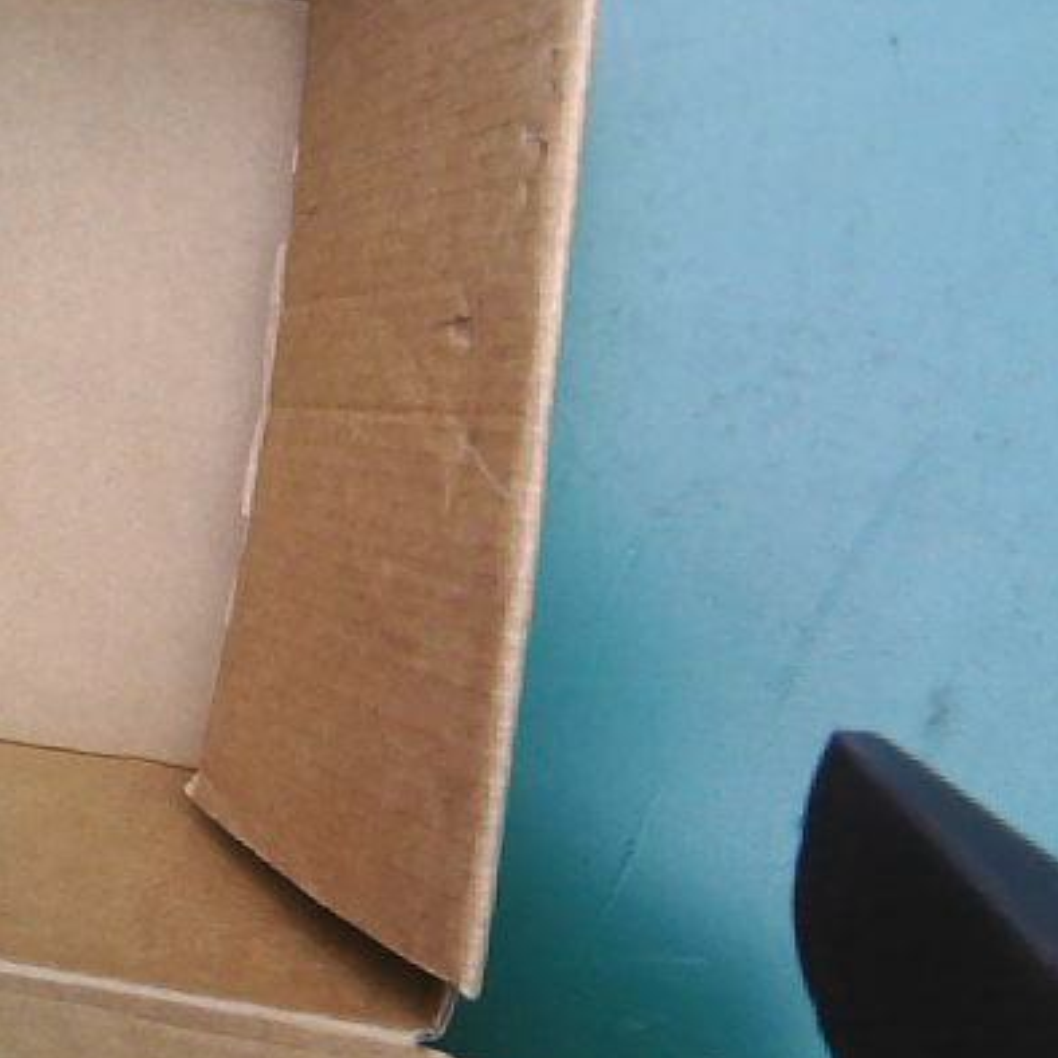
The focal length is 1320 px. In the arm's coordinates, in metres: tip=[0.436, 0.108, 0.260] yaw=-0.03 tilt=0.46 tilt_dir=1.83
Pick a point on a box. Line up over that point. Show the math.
Box: pixel (49, 350)
Spot straight below the gripper: (453, 728)
Offset right in the image ≈ -0.102 m
Offset up in the image ≈ 0.073 m
Image right, in the arm's axes = (cos(yaw), sin(yaw)) = (cos(-0.03), sin(-0.03)) = (1.000, -0.030)
Image up, in the arm's axes = (-sin(yaw), cos(yaw)) = (0.030, 1.000)
Move = offset right · image right + offset up · image up = -0.102 · (1.000, -0.030) + 0.073 · (0.030, 1.000) = (-0.100, 0.076) m
Goal = tip + move = (0.436, 0.108) + (-0.100, 0.076) = (0.336, 0.184) m
Length of the move = √((-0.100)² + 0.076²) = 0.126 m
Lined up before the move (within 0.02 m)? 0.126 ≥ 0.02, so no
